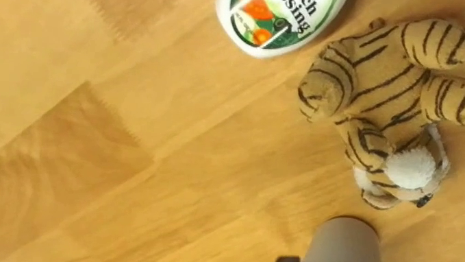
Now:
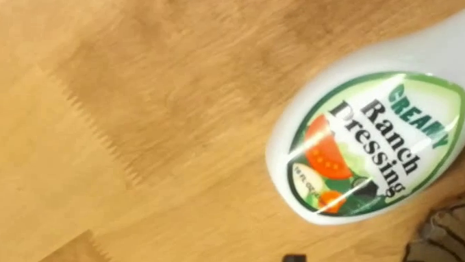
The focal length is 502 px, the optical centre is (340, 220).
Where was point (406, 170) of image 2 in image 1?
[309, 12]
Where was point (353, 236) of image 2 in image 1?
[284, 75]
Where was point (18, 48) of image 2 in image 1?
out of view
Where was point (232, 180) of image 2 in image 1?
[193, 34]
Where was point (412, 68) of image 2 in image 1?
out of view
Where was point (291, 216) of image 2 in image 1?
[238, 61]
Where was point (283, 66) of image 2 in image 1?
out of view
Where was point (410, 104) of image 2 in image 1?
out of view
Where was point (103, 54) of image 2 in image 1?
out of view
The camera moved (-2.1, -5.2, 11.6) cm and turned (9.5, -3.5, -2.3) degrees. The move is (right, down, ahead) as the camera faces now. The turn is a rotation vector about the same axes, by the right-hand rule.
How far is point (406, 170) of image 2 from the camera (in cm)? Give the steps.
Same point in image 1: (309, 12)
Lens distortion: small
With the camera's turn undone = (309, 12) rotated by (-9.5, 3.5, 2.3) degrees = (347, 104)
Parallax in y = 104 − 170 = -66 px
Pixels from centre = 104 − 220 = -116 px
Depth = (focal length × move down − pixels from centre × move ahead) ÷ parallax = (502 × (-5.2) − (-116) × 11.6) ÷ (-66) = (-2610.4 − (-1345.6)) ÷ (-66) = -1264.8 ÷ (-66) = 19.2 cm
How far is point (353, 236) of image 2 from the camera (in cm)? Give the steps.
Same point in image 1: (284, 75)
Lens distortion: small
With the camera's turn undone = (284, 75) rotated by (-9.5, 3.5, 2.3) degrees = (320, 161)
Parallax in y = 161 − 236 = -75 px
Pixels from centre = 161 − 220 = -59 px
Depth = (focal length × move down − pixels from centre × move ahead) ÷ parallax = (502 × (-5.2) − (-59) × 11.6) ÷ (-75) = (-2610.4 − (-684.4)) ÷ (-75) = -1926 ÷ (-75) = 25.7 cm
